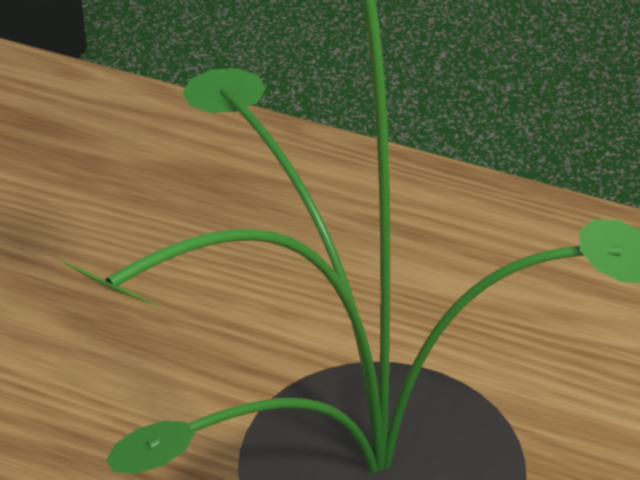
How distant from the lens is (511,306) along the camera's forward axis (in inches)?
35.79

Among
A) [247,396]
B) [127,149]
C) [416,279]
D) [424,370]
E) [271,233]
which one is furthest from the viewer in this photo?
[127,149]

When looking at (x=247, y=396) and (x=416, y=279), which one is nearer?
(x=247, y=396)

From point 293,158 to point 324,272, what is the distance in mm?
456

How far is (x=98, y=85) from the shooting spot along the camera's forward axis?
1.07m

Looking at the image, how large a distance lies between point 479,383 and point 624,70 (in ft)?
4.44

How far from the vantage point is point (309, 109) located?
2066 millimetres

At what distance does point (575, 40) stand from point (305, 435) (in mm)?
1592

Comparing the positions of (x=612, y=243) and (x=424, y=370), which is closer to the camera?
(x=612, y=243)

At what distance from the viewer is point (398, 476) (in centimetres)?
66.8

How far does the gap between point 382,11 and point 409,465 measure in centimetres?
162.9

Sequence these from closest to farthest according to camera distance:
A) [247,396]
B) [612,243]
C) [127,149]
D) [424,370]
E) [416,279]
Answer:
1. [612,243]
2. [424,370]
3. [247,396]
4. [416,279]
5. [127,149]

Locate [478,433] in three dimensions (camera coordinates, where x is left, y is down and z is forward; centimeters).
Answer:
(-7.0, 8.5, 68.7)

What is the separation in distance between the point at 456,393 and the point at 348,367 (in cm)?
5.1

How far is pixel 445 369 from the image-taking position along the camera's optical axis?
87.1 cm

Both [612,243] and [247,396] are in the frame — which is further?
[247,396]

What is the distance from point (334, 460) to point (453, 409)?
0.200 ft

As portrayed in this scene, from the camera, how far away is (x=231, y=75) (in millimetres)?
666

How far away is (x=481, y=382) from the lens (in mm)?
863

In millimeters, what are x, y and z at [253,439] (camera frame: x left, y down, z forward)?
(29, 87, 683)

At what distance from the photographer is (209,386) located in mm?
860

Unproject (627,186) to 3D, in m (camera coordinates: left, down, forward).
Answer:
(-0.383, -0.067, 1.949)

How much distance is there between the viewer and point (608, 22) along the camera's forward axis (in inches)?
87.64
